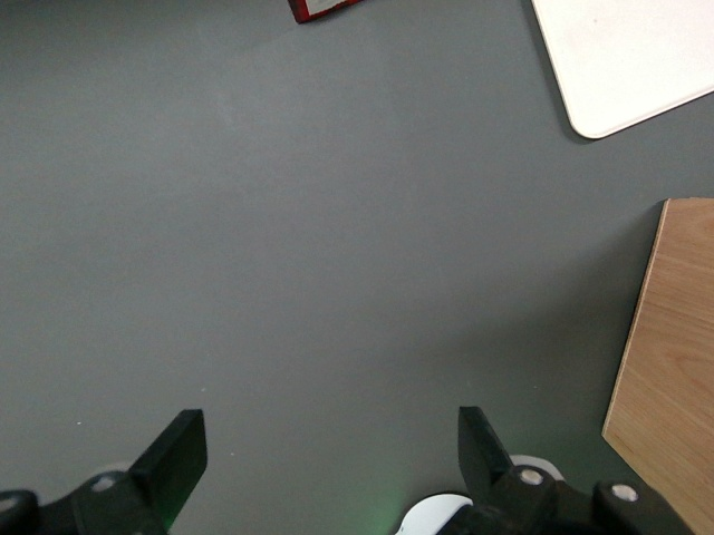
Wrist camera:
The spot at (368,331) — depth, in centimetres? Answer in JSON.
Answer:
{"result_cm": 61.5}
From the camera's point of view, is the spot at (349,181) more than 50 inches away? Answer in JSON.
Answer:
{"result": false}
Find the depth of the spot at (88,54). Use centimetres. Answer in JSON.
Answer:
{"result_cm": 54.8}
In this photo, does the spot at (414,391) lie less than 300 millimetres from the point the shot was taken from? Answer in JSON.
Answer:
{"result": false}
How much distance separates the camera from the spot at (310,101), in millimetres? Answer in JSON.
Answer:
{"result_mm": 555}
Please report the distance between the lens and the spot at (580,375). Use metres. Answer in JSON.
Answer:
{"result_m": 0.624}
